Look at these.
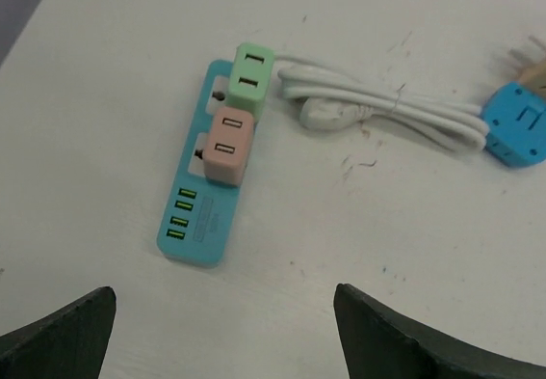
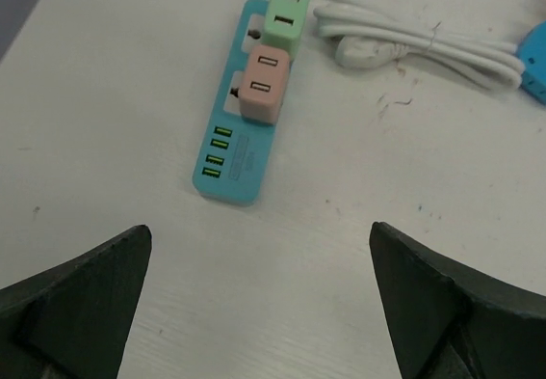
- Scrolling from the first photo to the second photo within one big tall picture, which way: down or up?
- down
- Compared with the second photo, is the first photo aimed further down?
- no
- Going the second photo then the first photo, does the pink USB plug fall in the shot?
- yes
